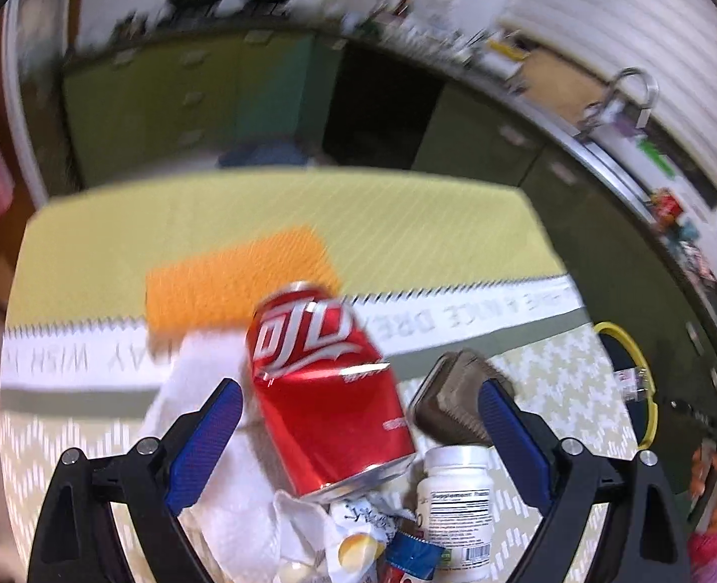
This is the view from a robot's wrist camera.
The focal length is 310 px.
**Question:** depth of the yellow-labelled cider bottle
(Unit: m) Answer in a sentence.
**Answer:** This photo doesn't show any yellow-labelled cider bottle.

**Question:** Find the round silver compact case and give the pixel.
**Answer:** This photo doesn't show any round silver compact case.

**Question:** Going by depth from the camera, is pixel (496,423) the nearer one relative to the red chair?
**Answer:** No red chair in view, so I can't say.

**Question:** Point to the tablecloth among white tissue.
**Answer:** (201,373)

